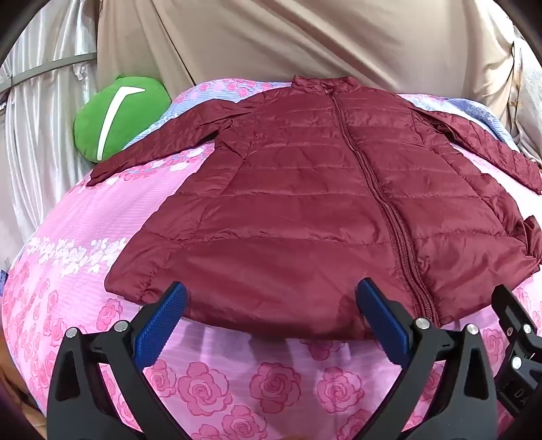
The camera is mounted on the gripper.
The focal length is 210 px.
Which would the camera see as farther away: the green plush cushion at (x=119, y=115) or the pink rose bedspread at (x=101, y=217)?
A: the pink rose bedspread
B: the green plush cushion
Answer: B
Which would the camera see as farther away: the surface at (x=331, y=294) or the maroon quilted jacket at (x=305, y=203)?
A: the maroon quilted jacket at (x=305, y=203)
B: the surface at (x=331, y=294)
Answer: A
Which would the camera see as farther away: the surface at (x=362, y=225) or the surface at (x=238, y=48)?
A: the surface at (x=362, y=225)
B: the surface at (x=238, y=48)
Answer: B
